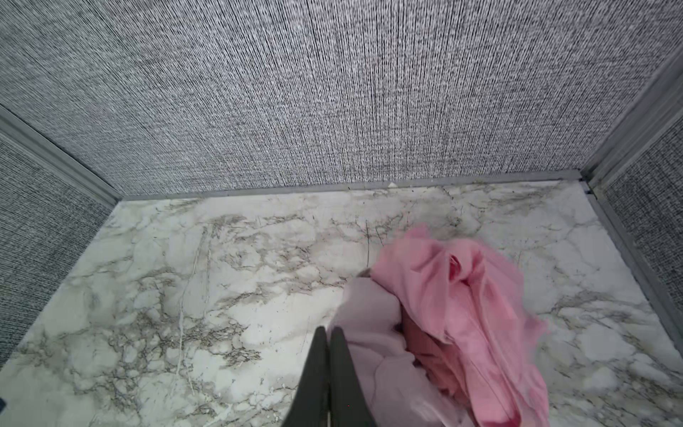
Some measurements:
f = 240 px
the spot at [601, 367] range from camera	0.30 m
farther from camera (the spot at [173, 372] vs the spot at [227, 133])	the spot at [227, 133]
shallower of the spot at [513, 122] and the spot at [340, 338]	the spot at [340, 338]
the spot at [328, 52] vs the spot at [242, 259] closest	the spot at [328, 52]
